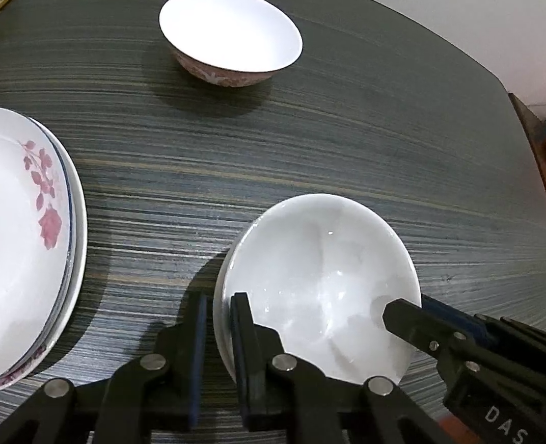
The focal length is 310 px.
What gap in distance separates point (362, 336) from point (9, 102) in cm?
28.6

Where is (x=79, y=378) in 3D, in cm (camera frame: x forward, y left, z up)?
(13.8, 10.6, -9.2)

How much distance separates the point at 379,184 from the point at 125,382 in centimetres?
24.3

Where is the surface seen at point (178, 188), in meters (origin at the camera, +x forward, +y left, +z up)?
(0.194, 0.060, 0.021)

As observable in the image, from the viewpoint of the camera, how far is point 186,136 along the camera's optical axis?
0.682ft

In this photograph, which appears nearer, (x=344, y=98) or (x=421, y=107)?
(x=344, y=98)

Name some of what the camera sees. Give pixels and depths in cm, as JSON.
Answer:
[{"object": "plain white stacked bowls", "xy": [318, 288], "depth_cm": 15.0}]

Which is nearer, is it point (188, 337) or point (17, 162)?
point (188, 337)

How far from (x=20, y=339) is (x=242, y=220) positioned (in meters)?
0.16

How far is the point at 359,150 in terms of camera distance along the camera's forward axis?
262mm

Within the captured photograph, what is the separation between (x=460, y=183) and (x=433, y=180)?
2.13 inches

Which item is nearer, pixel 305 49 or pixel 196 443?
pixel 196 443

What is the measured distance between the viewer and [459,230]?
0.29 m

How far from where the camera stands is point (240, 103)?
233 millimetres

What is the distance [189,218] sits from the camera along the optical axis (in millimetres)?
191

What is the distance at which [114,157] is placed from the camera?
0.606 ft

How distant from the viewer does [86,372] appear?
141 millimetres

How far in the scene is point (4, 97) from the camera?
0.537 feet
